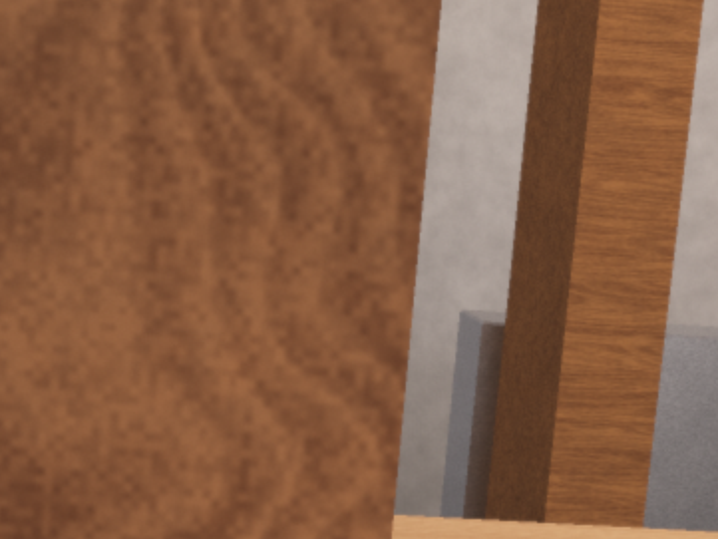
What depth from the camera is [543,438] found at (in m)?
2.162

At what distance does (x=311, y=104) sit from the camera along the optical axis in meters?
0.231

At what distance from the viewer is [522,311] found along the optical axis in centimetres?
231.8

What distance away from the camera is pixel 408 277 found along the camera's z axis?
0.233 metres

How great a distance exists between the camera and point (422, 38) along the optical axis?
0.756 ft
